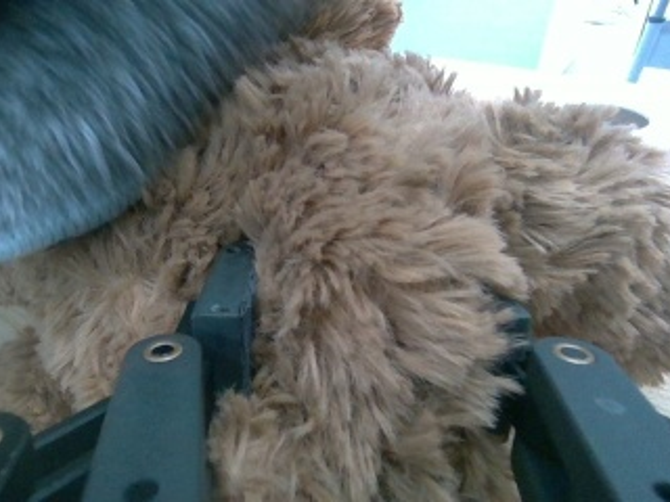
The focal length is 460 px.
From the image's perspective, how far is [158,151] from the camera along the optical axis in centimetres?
10.9

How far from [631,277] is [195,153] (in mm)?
97

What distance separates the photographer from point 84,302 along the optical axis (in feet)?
0.287

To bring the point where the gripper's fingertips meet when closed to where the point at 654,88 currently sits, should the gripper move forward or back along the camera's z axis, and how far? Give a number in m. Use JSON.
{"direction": "forward", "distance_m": 0.288}

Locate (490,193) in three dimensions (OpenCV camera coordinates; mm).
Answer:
(27, -10, 82)

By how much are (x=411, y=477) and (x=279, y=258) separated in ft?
0.137

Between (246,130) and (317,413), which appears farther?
(246,130)

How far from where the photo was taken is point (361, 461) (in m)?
0.070

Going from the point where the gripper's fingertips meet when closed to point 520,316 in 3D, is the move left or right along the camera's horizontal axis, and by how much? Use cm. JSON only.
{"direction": "right", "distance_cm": 2.9}

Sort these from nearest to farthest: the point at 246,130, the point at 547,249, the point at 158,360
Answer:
the point at 158,360 → the point at 547,249 → the point at 246,130

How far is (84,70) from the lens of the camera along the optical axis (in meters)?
0.097

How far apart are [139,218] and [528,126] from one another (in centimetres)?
7.9

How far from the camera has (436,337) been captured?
0.073m

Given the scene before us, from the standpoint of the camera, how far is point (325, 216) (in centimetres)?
8.0

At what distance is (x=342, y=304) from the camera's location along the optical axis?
2.96 inches

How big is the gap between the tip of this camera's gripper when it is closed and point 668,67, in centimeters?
180.4

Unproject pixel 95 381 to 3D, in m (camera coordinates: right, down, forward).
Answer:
(-0.044, 0.024, 0.081)

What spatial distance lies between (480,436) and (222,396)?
4.3 centimetres

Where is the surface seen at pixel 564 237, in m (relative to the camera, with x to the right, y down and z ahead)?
(0.042, -0.003, 0.087)

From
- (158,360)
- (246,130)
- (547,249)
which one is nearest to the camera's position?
(158,360)

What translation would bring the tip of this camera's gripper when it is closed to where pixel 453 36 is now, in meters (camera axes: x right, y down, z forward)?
(0.428, -0.789, 1.575)

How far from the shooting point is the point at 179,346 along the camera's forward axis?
0.070 m

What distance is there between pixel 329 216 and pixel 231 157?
1.37 inches

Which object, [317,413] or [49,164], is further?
[49,164]

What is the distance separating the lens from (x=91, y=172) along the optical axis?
0.103 meters

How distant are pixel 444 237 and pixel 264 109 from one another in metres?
0.057
